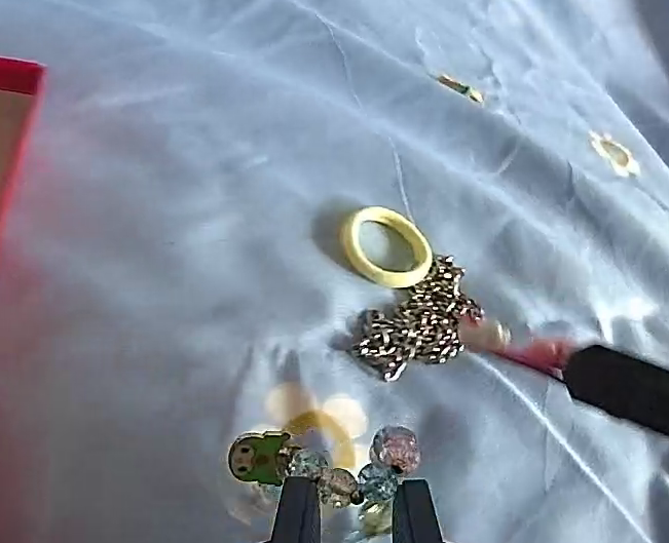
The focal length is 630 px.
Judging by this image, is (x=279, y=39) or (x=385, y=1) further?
(x=385, y=1)

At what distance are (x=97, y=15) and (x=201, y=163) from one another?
0.10 m

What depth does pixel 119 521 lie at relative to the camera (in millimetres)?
150

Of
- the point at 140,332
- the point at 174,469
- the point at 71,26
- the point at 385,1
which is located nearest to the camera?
the point at 174,469

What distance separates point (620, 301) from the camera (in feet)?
0.98

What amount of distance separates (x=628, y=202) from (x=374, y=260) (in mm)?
180

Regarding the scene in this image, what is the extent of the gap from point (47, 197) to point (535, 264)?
0.687ft

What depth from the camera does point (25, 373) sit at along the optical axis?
16.8 cm

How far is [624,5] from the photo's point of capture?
0.54m

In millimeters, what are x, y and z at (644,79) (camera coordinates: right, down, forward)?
(294, -191, 539)

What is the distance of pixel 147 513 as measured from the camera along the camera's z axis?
155mm

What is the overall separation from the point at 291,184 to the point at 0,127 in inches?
4.69

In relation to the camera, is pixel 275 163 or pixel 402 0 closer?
pixel 275 163

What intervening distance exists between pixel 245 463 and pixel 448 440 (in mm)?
74

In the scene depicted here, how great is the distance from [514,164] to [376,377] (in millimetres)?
159

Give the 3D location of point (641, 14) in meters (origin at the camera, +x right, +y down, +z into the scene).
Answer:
(0.304, -0.267, 0.551)

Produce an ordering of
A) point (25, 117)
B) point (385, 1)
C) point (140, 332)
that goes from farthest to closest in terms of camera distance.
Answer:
point (385, 1) → point (25, 117) → point (140, 332)

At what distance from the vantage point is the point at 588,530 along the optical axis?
0.663 feet

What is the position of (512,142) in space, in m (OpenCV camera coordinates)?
(0.094, -0.070, 0.325)

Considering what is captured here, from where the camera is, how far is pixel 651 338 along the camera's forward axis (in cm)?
29.5

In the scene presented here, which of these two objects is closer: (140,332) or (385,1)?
(140,332)

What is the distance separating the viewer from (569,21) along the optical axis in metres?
0.51

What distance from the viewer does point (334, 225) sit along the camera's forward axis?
25.2cm
